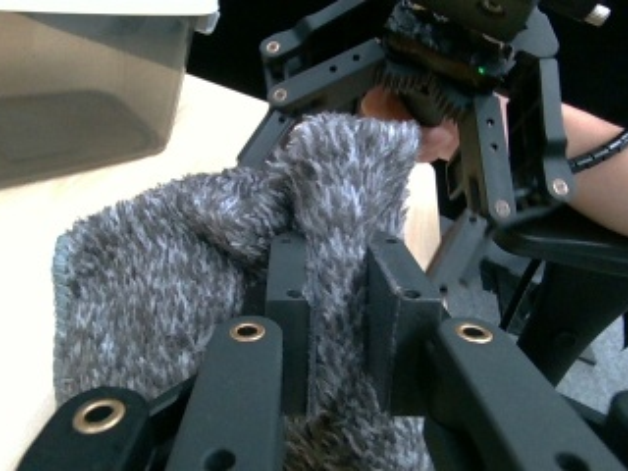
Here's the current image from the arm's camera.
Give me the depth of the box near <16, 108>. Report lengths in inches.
9.7 inches.
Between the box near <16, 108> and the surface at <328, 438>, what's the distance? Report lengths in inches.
10.5 inches.
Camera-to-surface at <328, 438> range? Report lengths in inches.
3.7 inches.
